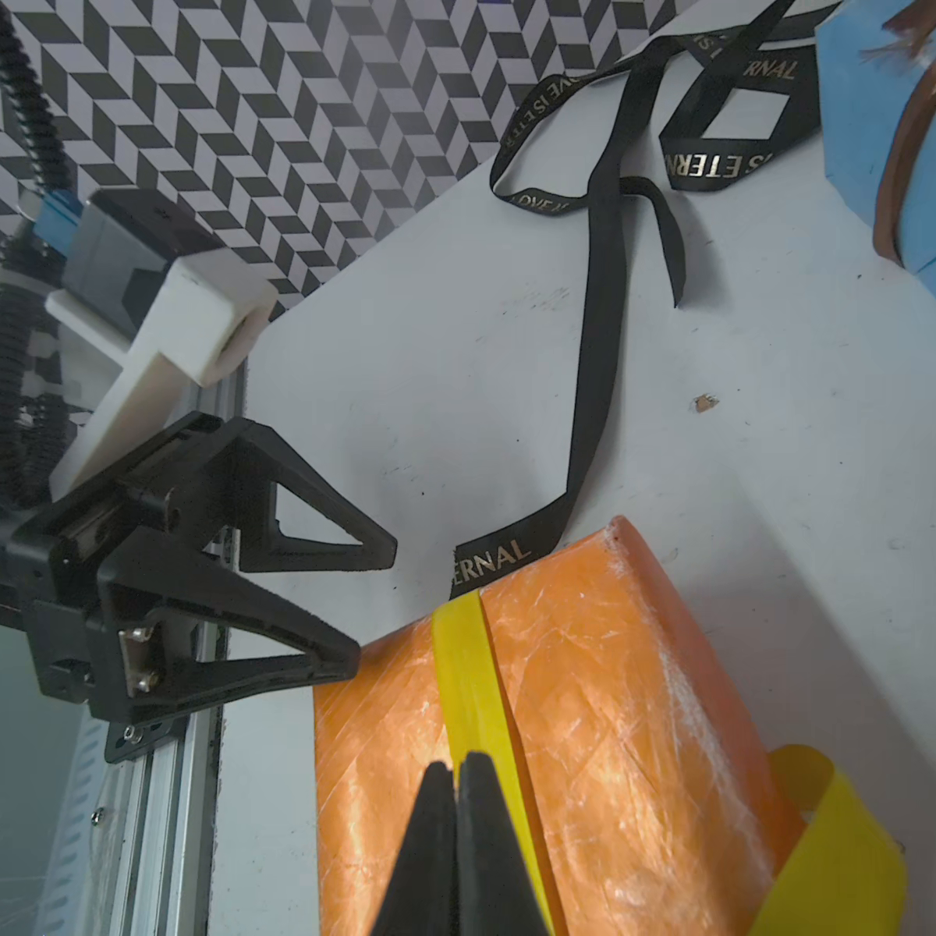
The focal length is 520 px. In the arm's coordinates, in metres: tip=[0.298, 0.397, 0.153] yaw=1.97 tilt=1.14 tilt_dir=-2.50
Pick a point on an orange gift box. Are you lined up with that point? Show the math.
Orange gift box: pixel (660, 810)
Going straight down, the gripper lands at: (543, 818)
Gap right in the picture ≈ 0.030 m
Gap up in the picture ≈ 0.001 m
Picture right, in the arm's axes = (cos(yaw), sin(yaw)) = (cos(1.97), sin(1.97)) = (-0.389, 0.921)
Picture up, in the arm's axes = (-sin(yaw), cos(yaw)) = (-0.921, -0.389)
Move = gap right · picture right + gap up · picture up = 0.030 · (-0.389, 0.921) + 0.001 · (-0.921, -0.389) = (-0.013, 0.027) m
Goal = tip + move = (0.298, 0.397) + (-0.013, 0.027) = (0.285, 0.424) m
Distance to move = √((-0.013)² + 0.027²) = 0.030 m
Lined up (within 0.02 m)? 0.030 ≥ 0.02, so no
